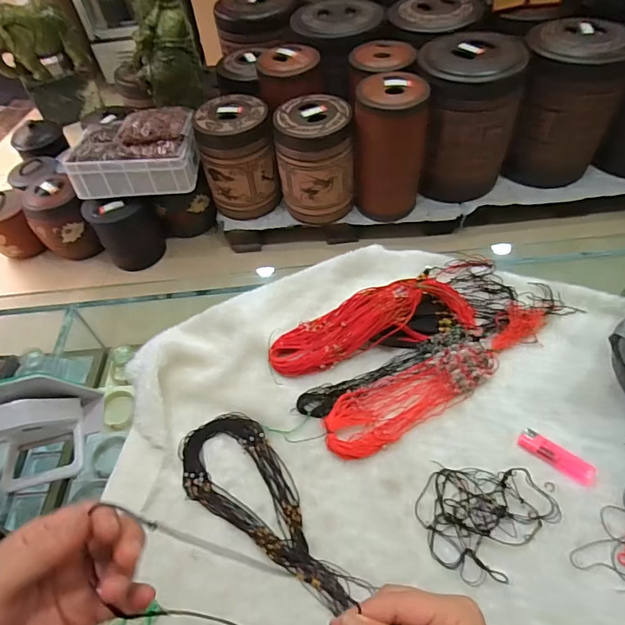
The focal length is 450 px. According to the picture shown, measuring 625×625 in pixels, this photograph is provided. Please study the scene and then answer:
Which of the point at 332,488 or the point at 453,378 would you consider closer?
the point at 332,488

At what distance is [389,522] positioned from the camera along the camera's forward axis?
1.592 ft

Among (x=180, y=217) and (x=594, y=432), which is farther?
(x=180, y=217)

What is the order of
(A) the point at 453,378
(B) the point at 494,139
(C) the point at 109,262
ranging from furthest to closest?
(C) the point at 109,262 → (B) the point at 494,139 → (A) the point at 453,378

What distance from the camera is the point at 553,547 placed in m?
0.459

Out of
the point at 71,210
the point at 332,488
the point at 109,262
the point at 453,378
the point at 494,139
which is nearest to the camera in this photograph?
the point at 332,488

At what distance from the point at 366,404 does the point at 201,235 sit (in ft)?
5.551

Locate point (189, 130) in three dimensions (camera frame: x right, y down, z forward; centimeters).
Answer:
(-46.1, -68.1, 170.0)

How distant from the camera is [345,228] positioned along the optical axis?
6.463 ft

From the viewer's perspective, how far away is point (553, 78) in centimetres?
159.2

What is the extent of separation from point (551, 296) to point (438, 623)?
48.5 cm

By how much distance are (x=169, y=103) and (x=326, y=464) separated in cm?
177.6

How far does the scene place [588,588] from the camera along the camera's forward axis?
437 mm

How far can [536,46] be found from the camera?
63.05 inches

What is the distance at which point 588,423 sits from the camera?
537mm

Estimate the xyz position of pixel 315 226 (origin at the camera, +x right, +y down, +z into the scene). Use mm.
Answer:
(13, -367, 1932)

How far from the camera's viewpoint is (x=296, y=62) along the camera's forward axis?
1733 millimetres

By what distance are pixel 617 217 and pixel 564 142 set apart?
1.296 ft

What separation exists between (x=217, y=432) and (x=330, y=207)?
1415 mm

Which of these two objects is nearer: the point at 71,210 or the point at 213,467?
the point at 213,467

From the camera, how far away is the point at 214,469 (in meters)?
0.537

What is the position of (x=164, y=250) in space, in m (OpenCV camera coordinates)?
(-0.675, -0.283, 2.072)

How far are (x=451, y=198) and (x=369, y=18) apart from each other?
2.653ft
